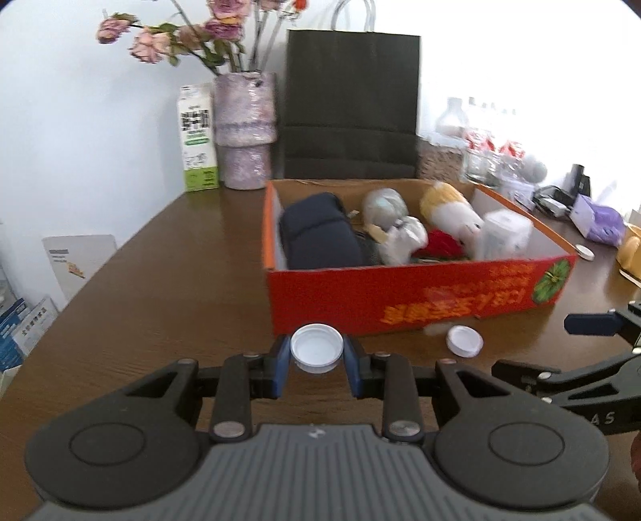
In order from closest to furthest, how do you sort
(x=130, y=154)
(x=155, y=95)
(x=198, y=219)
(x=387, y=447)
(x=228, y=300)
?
(x=387, y=447) → (x=228, y=300) → (x=198, y=219) → (x=155, y=95) → (x=130, y=154)

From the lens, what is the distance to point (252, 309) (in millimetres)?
276

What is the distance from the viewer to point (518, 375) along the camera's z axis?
14.3 centimetres

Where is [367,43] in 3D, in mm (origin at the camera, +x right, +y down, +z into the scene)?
(93, -413, 431)

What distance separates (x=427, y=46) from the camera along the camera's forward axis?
1.622ft

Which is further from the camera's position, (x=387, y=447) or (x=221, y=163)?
(x=221, y=163)

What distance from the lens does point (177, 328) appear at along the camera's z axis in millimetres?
250

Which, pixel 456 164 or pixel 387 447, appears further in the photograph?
pixel 456 164

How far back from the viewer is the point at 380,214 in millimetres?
370

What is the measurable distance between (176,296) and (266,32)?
22.58 inches

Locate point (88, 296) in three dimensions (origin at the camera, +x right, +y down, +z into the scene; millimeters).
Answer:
(-277, 34, 282)

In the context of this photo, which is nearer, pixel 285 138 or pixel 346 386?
pixel 346 386

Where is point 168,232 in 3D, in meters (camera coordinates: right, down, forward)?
(-0.232, -0.056, 0.422)

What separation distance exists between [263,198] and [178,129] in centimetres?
32.7

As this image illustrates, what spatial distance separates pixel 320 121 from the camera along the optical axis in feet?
1.68

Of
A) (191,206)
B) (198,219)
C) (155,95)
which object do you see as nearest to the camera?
(198,219)

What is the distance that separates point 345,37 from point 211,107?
0.975 ft

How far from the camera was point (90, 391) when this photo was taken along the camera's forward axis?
0.583 feet

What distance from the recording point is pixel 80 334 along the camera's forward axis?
0.755 ft

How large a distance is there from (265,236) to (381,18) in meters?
0.59

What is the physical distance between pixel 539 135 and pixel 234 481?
88.3cm

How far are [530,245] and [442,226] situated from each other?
12.4 centimetres

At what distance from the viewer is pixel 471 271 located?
217 mm
